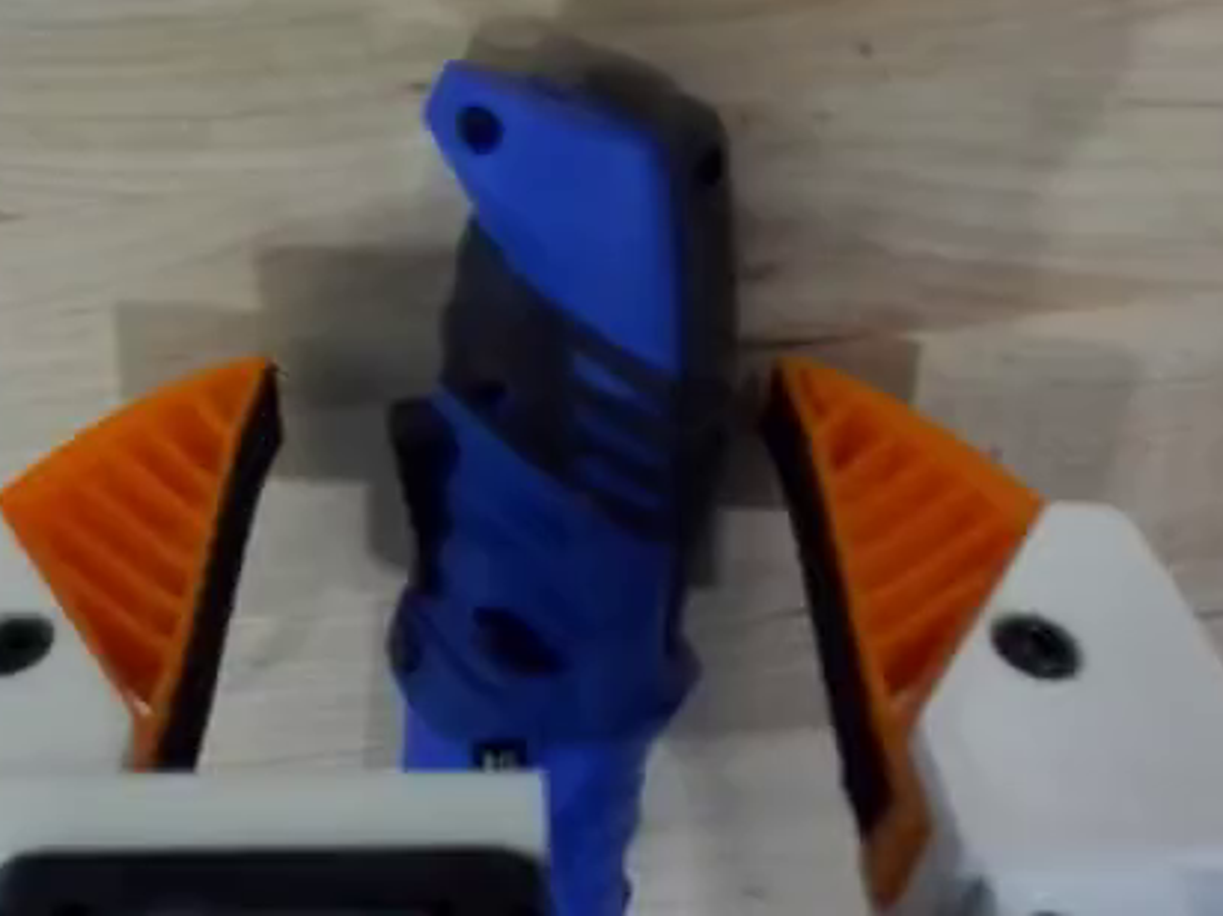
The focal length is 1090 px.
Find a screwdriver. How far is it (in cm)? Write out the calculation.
Location: (566, 411)
Endpoints: (401, 458), (714, 493)
Span in the image = sqrt((714 - 401)^2 + (493 - 458)^2) = 315 px
True span: about 5.2 cm
Distance from the camera = focal length * true span / span in the image = 1090 * 5.2 / 315 = 18.0 cm
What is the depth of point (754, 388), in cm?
20.6
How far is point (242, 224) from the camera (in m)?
0.199
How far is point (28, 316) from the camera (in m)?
0.209
